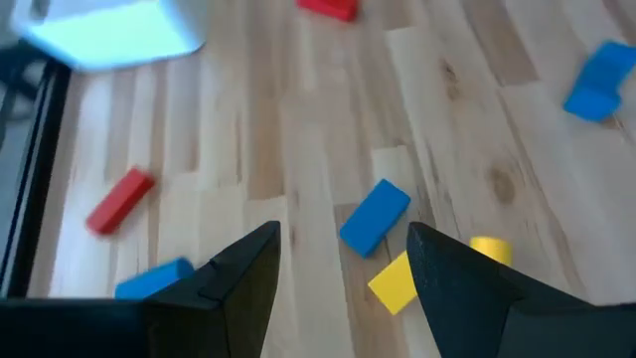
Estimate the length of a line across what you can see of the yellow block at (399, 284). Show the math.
True span ≈ 3.0 cm
Endpoints: (385, 267), (412, 299)
Span in the image = √((412 − 385)² + (299 − 267)²) = 42 px
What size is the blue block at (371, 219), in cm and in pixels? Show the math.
True span ≈ 6.2 cm
Endpoints: (350, 247), (397, 188)
Span in the image = √((397 − 350)² + (247 − 188)²) = 75 px
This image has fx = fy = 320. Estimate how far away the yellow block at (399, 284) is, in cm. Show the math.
Depth = focal length × true span ÷ span in the image = 320 × 3.0 ÷ 42 = 22.9 cm
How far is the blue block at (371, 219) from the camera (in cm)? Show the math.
Depth = focal length × true span ÷ span in the image = 320 × 6.2 ÷ 75 = 26.5 cm
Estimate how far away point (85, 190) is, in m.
0.349
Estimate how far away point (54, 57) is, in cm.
40.5
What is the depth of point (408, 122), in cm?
31.7
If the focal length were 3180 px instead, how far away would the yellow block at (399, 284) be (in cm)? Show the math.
Depth = focal length × true span ÷ span in the image = 3180 × 3.0 ÷ 42 = 227.1 cm
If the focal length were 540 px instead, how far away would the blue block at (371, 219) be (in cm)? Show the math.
Depth = focal length × true span ÷ span in the image = 540 × 6.2 ÷ 75 = 44.6 cm
